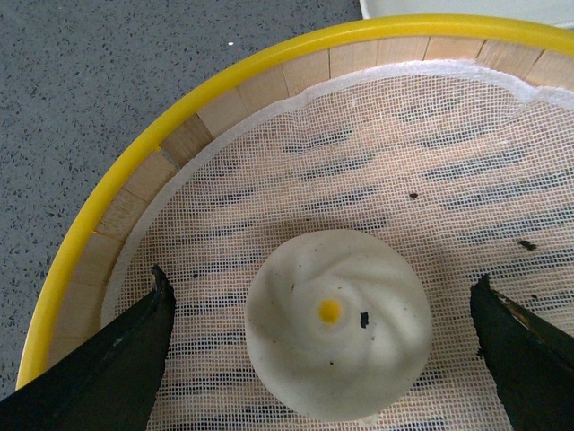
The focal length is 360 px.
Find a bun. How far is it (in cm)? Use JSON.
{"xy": [335, 338], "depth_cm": 9.3}
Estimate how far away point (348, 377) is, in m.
0.093
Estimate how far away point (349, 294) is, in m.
0.096
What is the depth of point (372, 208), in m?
0.138
